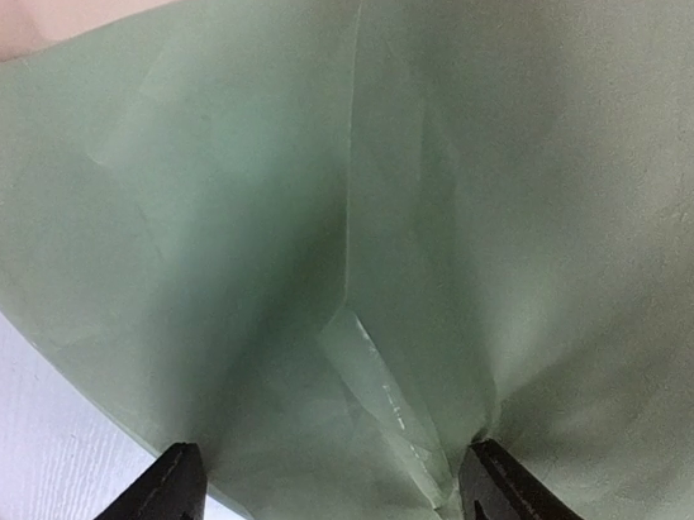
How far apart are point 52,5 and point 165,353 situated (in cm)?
10.0

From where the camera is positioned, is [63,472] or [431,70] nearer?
[431,70]

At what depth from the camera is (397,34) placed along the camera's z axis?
8.0 centimetres

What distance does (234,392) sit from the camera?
0.329 ft

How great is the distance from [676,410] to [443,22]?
0.112 metres

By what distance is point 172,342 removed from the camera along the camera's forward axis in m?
0.100

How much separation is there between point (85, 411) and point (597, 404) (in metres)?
0.143

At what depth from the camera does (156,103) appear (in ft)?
0.289

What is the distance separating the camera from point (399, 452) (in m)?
0.097

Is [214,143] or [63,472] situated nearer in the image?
[214,143]

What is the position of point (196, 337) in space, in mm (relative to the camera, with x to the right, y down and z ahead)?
(-36, 19, 99)

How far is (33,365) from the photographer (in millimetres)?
112

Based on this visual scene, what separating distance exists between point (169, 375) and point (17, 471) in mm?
108

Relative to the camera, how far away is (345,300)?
9.2cm

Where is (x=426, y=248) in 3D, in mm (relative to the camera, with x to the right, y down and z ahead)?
(16, -2, 88)

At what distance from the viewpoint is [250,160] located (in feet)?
0.290

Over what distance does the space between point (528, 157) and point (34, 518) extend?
0.740 feet

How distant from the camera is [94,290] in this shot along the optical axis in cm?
10.0

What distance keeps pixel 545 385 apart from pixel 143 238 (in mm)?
100

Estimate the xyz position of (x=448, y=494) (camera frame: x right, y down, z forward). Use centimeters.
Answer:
(2.6, 5.9, 9.7)

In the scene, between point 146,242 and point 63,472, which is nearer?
point 146,242
